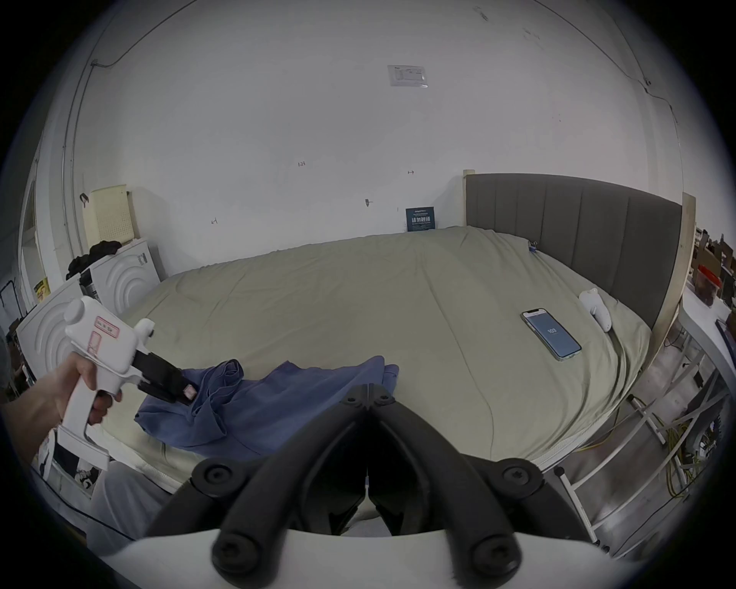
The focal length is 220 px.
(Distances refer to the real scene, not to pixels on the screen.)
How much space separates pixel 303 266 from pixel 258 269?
0.763 feet

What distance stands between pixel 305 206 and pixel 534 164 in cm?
163.3

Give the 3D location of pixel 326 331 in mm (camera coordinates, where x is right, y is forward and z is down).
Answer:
(-85, 435, 74)

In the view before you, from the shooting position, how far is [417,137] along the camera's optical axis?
1025 millimetres

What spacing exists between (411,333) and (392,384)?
0.145m

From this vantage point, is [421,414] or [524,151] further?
[524,151]

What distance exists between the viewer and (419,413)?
0.254 meters

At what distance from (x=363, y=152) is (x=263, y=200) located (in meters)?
0.642

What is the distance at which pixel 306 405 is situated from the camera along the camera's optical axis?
0.803 ft

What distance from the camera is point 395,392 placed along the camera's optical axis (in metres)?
0.290

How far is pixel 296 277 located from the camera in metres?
0.711

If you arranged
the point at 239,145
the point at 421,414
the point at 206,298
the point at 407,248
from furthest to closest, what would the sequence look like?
the point at 239,145 > the point at 407,248 > the point at 206,298 > the point at 421,414

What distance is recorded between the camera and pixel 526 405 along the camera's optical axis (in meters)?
0.225

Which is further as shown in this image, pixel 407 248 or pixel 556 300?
pixel 407 248

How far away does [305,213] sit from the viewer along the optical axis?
1.181 meters

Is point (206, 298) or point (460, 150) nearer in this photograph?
point (206, 298)

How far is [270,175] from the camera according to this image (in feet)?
3.463

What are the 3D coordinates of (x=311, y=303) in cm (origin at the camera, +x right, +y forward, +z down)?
(-14.5, 53.9, 2.1)

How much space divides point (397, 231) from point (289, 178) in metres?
0.719

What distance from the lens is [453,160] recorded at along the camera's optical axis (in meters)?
1.094

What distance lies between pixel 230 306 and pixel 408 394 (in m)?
0.565

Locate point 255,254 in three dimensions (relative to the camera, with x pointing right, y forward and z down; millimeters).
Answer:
(-720, 1254, -255)

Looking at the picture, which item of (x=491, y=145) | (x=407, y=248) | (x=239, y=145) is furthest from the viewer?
(x=491, y=145)
